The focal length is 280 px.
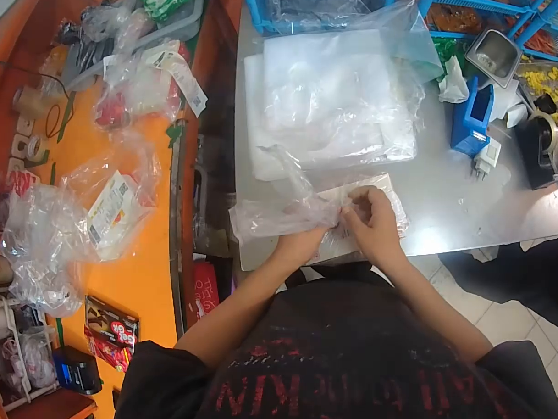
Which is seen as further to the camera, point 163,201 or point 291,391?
point 163,201

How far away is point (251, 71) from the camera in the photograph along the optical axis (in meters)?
0.538

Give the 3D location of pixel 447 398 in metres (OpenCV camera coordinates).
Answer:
(0.121, 0.141, 0.146)

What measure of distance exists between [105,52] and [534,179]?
1.153 meters

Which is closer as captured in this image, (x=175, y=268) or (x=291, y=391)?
(x=291, y=391)

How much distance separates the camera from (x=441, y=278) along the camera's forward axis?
117.9 cm

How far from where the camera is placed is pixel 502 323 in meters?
0.989

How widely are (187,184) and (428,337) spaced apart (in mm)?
545

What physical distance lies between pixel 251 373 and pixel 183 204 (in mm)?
455

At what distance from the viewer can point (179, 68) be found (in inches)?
21.06

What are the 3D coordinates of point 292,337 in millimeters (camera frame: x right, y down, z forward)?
(10, 118, 244)

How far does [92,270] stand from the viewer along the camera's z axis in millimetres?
562

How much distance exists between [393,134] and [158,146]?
1.592 feet

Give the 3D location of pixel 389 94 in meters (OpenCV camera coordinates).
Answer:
(0.201, -0.221, 0.469)

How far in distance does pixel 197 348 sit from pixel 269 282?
0.133 metres

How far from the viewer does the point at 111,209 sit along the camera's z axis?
512mm

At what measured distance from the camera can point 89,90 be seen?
637 mm

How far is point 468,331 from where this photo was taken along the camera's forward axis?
27.5 centimetres

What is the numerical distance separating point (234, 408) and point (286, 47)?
59.1 cm

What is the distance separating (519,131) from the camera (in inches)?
17.22
